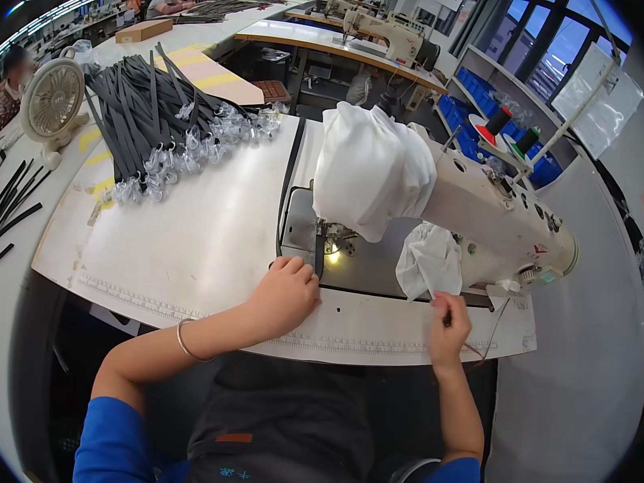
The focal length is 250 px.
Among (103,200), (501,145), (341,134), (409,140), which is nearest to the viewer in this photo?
(341,134)

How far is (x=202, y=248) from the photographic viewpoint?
0.343 meters

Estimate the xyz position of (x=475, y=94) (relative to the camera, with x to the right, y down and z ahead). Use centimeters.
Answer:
(141.9, -132.7, 163.8)

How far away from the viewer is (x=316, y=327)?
1.118 feet

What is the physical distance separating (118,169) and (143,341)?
341mm

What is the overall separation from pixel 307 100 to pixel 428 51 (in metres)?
0.941

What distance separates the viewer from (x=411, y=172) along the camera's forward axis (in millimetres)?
210

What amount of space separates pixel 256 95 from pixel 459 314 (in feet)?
2.204

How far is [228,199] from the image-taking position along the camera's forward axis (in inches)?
15.73

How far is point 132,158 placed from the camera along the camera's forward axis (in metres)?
0.352

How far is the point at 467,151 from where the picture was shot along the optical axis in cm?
169.0

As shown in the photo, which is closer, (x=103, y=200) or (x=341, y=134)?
(x=341, y=134)

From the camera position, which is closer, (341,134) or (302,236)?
(341,134)

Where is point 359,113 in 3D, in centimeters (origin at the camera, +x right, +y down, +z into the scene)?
(3.6, -11.9, 20.8)

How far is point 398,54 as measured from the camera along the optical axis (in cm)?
102.9

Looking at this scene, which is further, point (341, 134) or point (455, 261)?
point (455, 261)

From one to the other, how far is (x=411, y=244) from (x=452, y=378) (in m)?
0.256

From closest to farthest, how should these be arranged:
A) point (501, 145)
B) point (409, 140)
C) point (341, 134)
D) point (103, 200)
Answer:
1. point (341, 134)
2. point (409, 140)
3. point (103, 200)
4. point (501, 145)

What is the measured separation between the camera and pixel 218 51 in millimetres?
838

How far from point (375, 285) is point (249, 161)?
33.1 cm

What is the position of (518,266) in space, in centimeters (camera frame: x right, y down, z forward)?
(36.4, 4.6, 34.7)

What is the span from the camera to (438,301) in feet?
1.026

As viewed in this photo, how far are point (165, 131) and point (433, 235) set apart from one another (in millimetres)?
564
